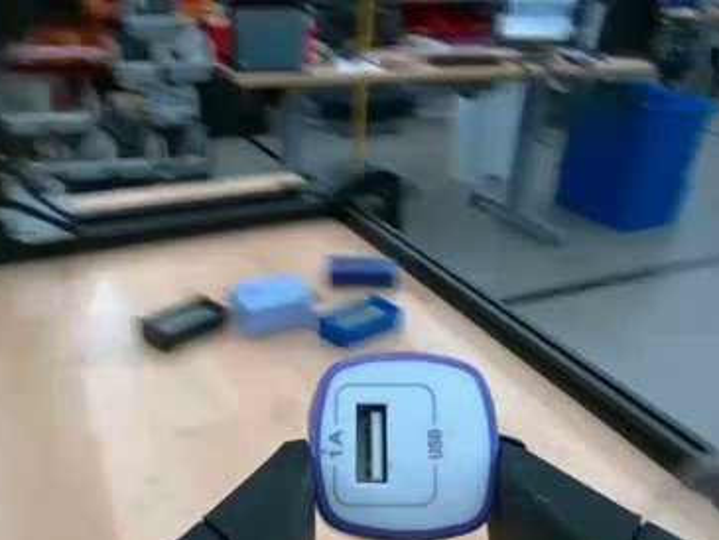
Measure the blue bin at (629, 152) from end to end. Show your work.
Physical span ≈ 58.3 cm
Endpoints: (566, 132), (690, 173)
Apparent span = √((690 - 566)² + (173 - 132)²) = 131 px
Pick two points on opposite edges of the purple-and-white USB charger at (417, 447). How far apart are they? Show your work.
Physical span ≈ 2.9 cm
Endpoints: (310, 447), (499, 447)
Apparent span = 499 - 310 = 189 px
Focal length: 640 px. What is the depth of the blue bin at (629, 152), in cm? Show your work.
Depth = focal length · physical span / apparent span = 640 · 58.3 / 131 = 284.8 cm
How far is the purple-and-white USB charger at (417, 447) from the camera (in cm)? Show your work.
Depth = focal length · physical span / apparent span = 640 · 2.9 / 189 = 9.8 cm
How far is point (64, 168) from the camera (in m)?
1.910
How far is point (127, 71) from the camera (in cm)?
187.6
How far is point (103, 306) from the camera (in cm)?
51.3
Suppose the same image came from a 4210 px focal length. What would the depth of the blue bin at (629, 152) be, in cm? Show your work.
Depth = focal length · physical span / apparent span = 4210 · 58.3 / 131 = 1873.6 cm
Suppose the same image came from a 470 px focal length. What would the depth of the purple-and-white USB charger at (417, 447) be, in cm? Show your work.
Depth = focal length · physical span / apparent span = 470 · 2.9 / 189 = 7.2 cm
